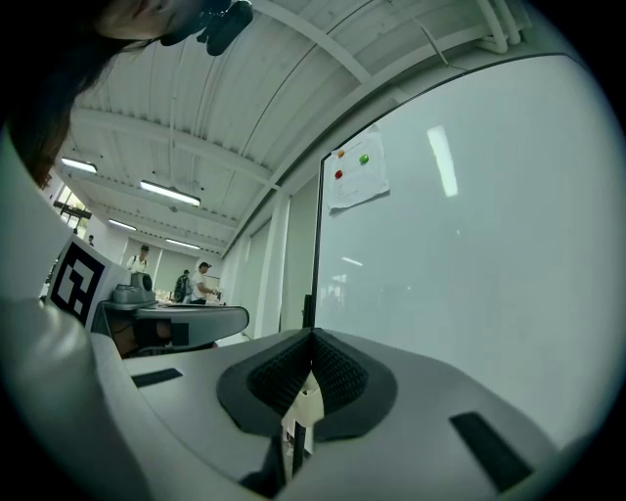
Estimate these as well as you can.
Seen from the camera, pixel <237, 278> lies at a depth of 3.1 metres.
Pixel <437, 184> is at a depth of 0.2 metres.
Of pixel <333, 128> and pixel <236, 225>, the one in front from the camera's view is pixel <333, 128>.
